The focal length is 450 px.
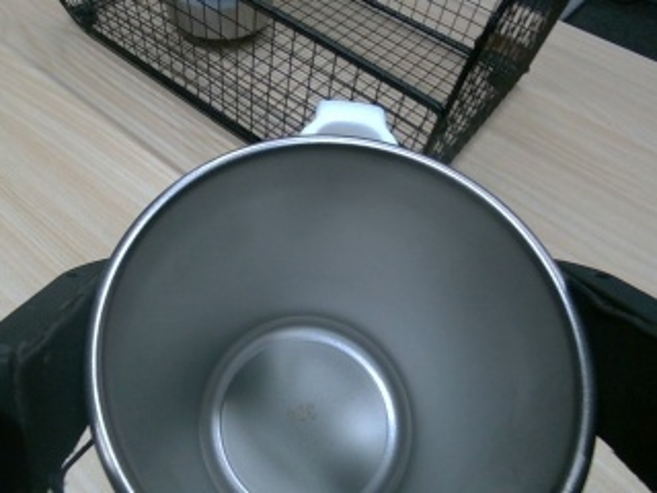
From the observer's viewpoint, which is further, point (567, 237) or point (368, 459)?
point (567, 237)

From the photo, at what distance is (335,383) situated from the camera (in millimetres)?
107

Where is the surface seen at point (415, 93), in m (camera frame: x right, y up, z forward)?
(0.041, 0.073, 0.216)

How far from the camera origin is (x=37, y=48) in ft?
1.080

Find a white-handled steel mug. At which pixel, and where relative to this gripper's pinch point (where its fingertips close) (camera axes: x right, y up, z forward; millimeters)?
(337,329), offset (3, -14, 0)

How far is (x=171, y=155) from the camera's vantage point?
291mm

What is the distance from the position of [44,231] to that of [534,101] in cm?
37.1

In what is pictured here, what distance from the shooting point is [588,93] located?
388mm

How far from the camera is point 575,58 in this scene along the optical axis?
16.29 inches

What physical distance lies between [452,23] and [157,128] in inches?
11.32

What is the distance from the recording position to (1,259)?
235mm

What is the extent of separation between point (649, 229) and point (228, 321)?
1.059 feet

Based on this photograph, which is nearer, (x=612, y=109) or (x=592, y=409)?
(x=592, y=409)

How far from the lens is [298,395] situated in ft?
0.342

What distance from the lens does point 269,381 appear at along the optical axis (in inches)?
4.15

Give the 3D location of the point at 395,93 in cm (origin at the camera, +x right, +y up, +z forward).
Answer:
(5.0, 11.7, 34.6)

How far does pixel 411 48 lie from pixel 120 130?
0.248 m

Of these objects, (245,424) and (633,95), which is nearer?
(245,424)
